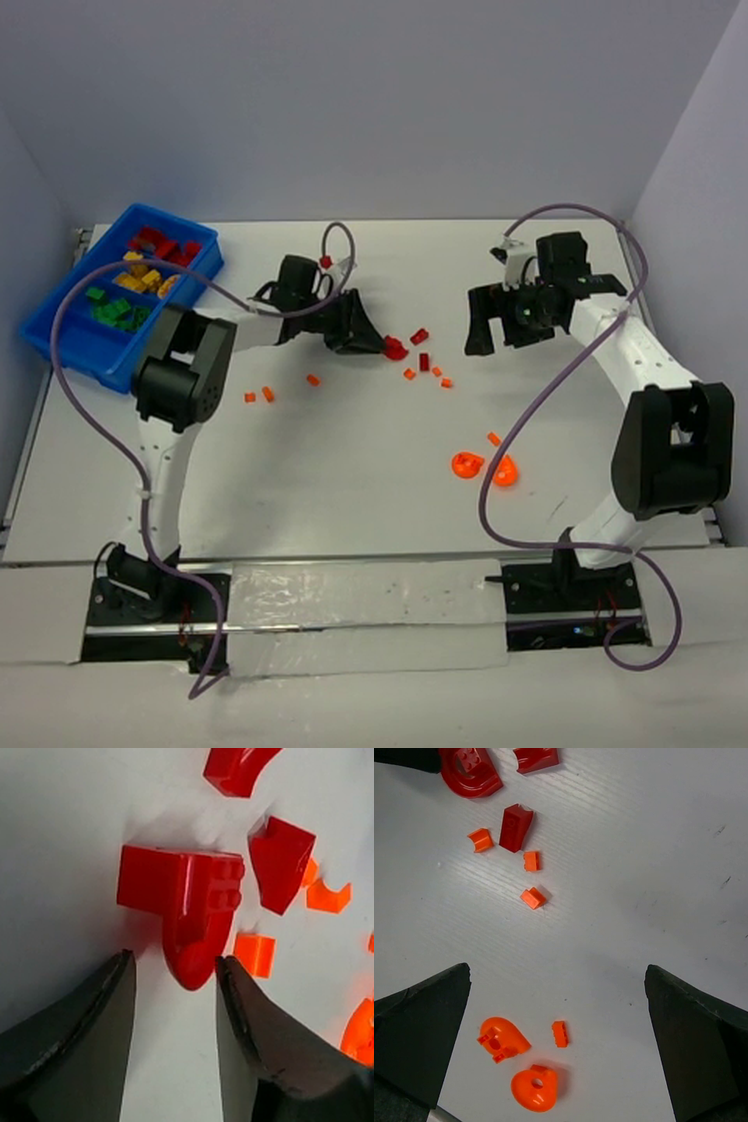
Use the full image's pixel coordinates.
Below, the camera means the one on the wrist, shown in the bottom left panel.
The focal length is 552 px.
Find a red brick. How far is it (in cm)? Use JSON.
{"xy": [181, 901], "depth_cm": 14.0}
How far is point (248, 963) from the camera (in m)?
0.21
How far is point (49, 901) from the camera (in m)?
0.13
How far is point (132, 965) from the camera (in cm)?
14.0
